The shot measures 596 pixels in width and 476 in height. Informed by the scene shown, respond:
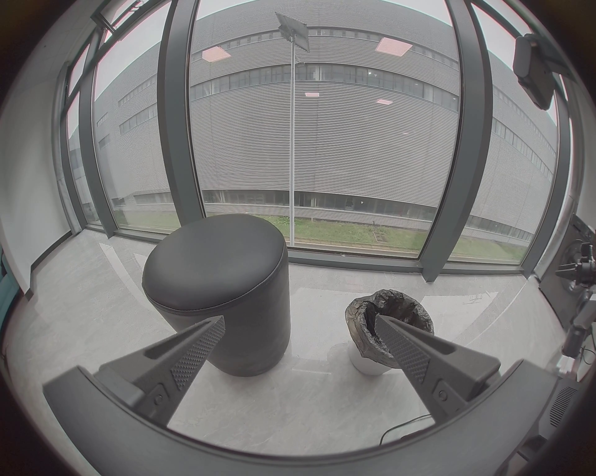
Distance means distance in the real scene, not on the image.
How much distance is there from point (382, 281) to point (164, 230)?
5.098 feet

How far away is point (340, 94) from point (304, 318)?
3.112 feet

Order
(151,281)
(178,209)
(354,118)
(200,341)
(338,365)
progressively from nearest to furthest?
(200,341) → (151,281) → (338,365) → (354,118) → (178,209)

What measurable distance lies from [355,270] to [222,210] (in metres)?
0.842

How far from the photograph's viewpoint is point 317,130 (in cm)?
63.3

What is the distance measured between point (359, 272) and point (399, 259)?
283 mm

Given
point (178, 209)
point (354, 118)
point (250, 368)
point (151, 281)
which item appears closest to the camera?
point (151, 281)

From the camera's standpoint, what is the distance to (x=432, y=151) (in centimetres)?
57.9

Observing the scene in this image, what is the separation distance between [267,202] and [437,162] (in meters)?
0.904

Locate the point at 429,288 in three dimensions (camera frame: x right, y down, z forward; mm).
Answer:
(732, 273, 730)

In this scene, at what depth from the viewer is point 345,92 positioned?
52.5cm

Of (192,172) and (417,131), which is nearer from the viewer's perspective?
(417,131)

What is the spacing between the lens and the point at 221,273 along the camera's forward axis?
0.245m

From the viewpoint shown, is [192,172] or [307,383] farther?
[192,172]

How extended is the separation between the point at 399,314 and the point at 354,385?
0.915 feet

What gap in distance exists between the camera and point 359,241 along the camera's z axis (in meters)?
0.896

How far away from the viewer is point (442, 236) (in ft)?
2.199

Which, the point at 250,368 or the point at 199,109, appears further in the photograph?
the point at 199,109

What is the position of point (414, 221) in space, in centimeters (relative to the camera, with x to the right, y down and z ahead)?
(64.3, -9.7, 77.7)

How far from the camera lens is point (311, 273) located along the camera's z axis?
821 millimetres

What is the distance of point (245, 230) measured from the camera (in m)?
0.352

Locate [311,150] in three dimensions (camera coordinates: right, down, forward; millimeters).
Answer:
(63, -403, 685)

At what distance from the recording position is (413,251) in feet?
2.860
